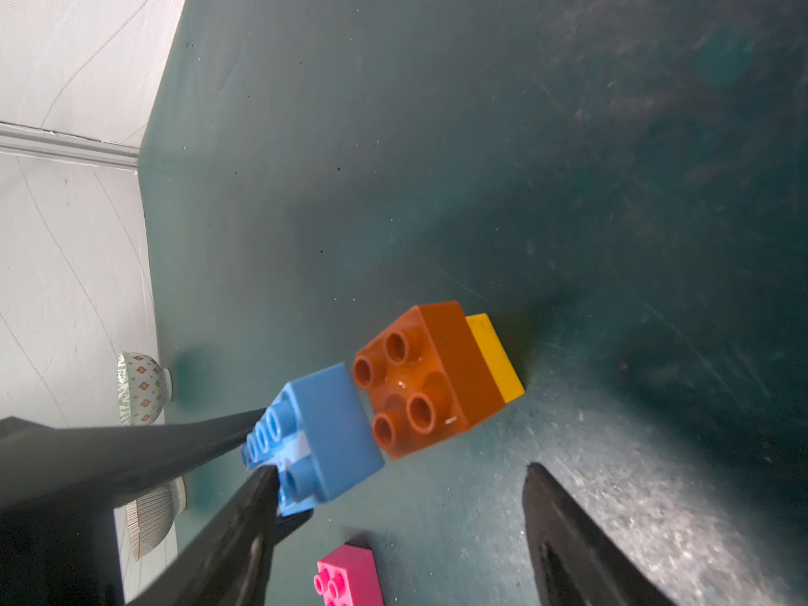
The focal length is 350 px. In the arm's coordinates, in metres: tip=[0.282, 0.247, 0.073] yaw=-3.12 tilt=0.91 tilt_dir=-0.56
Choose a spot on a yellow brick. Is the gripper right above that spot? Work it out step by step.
Yellow brick: pixel (498, 357)
Spot straight below the gripper: (507, 426)
Offset right in the picture ≈ -0.001 m
Offset up in the picture ≈ 0.026 m
Picture right, in the arm's axes = (cos(yaw), sin(yaw)) = (cos(-3.12), sin(-3.12)) = (-1.000, -0.022)
Picture up, in the arm's axes = (-sin(yaw), cos(yaw)) = (0.022, -1.000)
Move = offset right × picture right + offset up × picture up = -0.001 × (-1.000, -0.022) + 0.026 × (0.022, -1.000) = (0.002, -0.026) m
Goal = tip + move = (0.282, 0.247) + (0.002, -0.026) = (0.284, 0.221) m
Length of the move = √(0.002² + (-0.026)²) = 0.026 m
Lined up (within 0.02 m)? 0.026 ≥ 0.02, so no
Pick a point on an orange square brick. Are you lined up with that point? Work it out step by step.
Orange square brick: pixel (425, 379)
Spot straight below the gripper: (507, 426)
Offset right in the picture ≈ 0.009 m, ignoring height (the point only appears left of the landing spot because of the viewpoint)
Offset up in the picture ≈ 0.029 m
Picture right, in the arm's axes = (cos(yaw), sin(yaw)) = (cos(-3.12), sin(-3.12)) = (-1.000, -0.022)
Picture up, in the arm's axes = (-sin(yaw), cos(yaw)) = (0.022, -1.000)
Move = offset right × picture right + offset up × picture up = 0.009 × (-1.000, -0.022) + 0.029 × (0.022, -1.000) = (-0.008, -0.029) m
Goal = tip + move = (0.282, 0.247) + (-0.008, -0.029) = (0.274, 0.218) m
Length of the move = √((-0.008)² + (-0.029)²) = 0.030 m
Lined up (within 0.02 m)? 0.030 ≥ 0.02, so no
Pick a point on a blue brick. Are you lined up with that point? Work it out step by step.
Blue brick: pixel (311, 435)
Spot straight below the gripper: (507, 426)
Offset right in the picture ≈ -0.017 m
Offset up in the picture ≈ 0.012 m, ignoring height (the point only appears below the landing spot because of the viewpoint)
Picture right, in the arm's axes = (cos(yaw), sin(yaw)) = (cos(-3.12), sin(-3.12)) = (-1.000, -0.022)
Picture up, in the arm's axes = (-sin(yaw), cos(yaw)) = (0.022, -1.000)
Move = offset right × picture right + offset up × picture up = -0.017 × (-1.000, -0.022) + 0.012 × (0.022, -1.000) = (0.017, -0.012) m
Goal = tip + move = (0.282, 0.247) + (0.017, -0.012) = (0.299, 0.235) m
Length of the move = √(0.017² + (-0.012)²) = 0.021 m
Lined up (within 0.02 m)? 0.021 ≥ 0.02, so no
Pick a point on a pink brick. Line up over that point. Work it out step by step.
Pink brick: pixel (346, 581)
Spot straight below the gripper: (507, 426)
Offset right in the picture ≈ -0.082 m
Offset up in the picture ≈ -0.096 m
Picture right, in the arm's axes = (cos(yaw), sin(yaw)) = (cos(-3.12), sin(-3.12)) = (-1.000, -0.022)
Picture up, in the arm's axes = (-sin(yaw), cos(yaw)) = (0.022, -1.000)
Move = offset right × picture right + offset up × picture up = -0.082 × (-1.000, -0.022) + (-0.096) × (0.022, -1.000) = (0.080, 0.098) m
Goal = tip + move = (0.282, 0.247) + (0.080, 0.098) = (0.362, 0.345) m
Length of the move = √(0.080² + 0.098²) = 0.127 m
Lined up before moving (within 0.02 m)? 0.127 ≥ 0.02, so no
